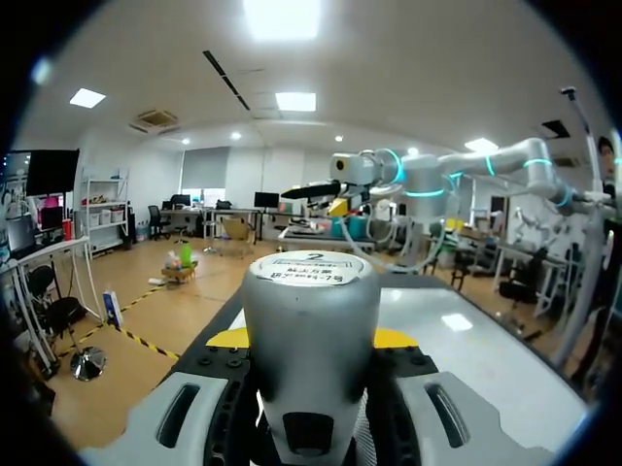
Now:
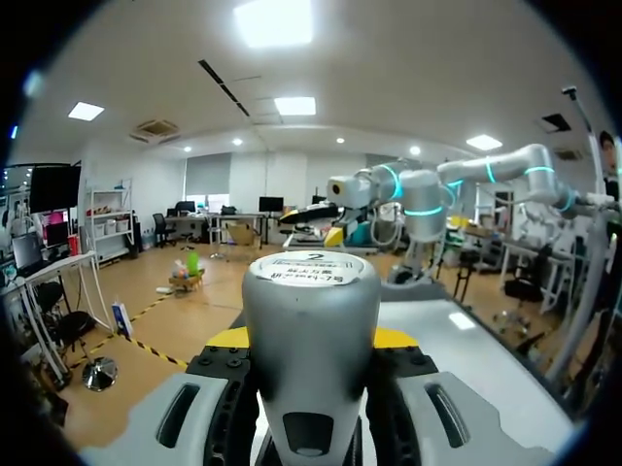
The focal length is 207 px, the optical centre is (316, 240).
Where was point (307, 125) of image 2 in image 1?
[306, 121]
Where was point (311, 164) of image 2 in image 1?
[308, 161]
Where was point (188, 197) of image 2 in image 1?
[183, 190]
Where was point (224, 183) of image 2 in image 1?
[221, 177]
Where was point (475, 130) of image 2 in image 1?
[473, 133]
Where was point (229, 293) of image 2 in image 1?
[222, 286]
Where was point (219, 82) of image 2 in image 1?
[221, 73]
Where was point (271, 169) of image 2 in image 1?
[268, 165]
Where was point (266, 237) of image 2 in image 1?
[260, 233]
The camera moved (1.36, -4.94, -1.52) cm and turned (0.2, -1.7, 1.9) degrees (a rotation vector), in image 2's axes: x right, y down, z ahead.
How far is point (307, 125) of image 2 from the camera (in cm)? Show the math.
Match in image 1: (306, 121)
Lens distortion: too large to triangulate
Estimated depth ≈ 343.8 cm
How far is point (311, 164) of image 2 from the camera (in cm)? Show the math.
Match in image 1: (308, 161)
Lens distortion: small
With the camera's turn undone = (308, 161) rotated by (-0.2, 1.7, -1.9) degrees = (312, 162)
Shift in y = 162 - 164 = -2 px, too small to triangulate
Estimated depth ≈ 494.8 cm
